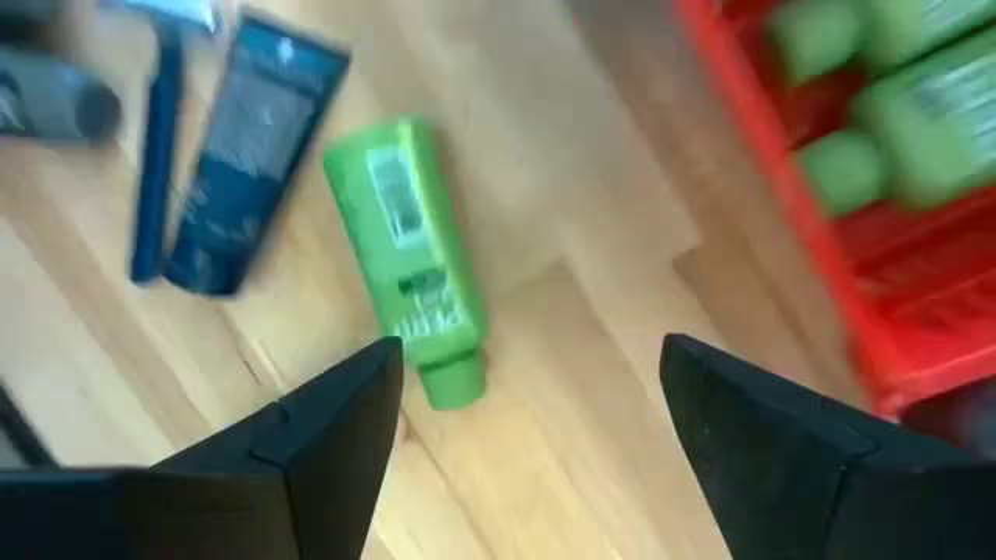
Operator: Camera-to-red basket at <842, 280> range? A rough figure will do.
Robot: 113 mm
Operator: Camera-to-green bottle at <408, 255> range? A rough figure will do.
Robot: 165 mm
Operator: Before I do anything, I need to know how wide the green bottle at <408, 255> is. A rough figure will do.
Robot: 35 mm
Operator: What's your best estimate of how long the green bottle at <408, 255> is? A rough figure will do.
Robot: 98 mm
